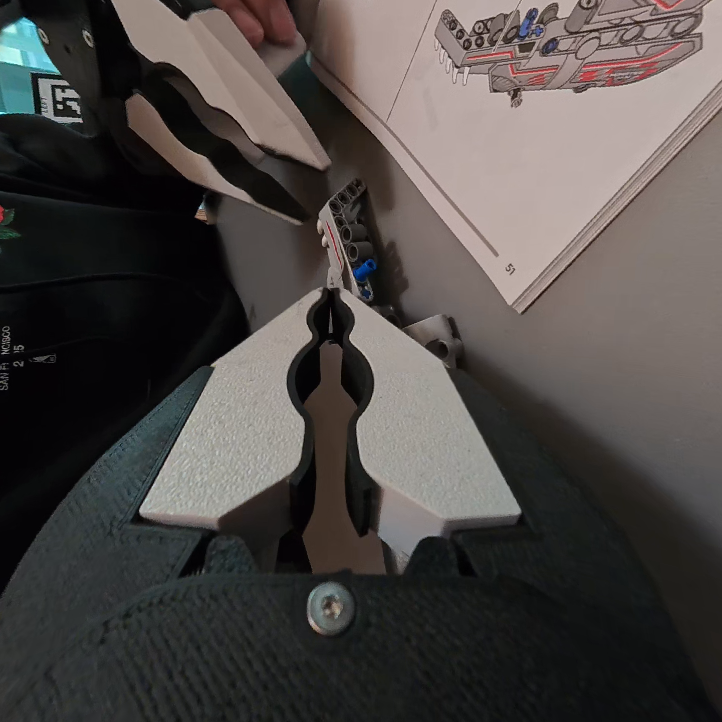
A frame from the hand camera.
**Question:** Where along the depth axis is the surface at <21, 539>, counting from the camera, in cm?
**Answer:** 22.5

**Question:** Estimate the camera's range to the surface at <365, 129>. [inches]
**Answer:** 6.9

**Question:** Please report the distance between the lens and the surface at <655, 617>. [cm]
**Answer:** 5.9

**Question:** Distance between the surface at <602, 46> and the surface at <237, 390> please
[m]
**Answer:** 0.116

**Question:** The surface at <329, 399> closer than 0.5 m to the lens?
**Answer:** Yes

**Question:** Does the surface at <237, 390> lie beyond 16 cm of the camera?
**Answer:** No

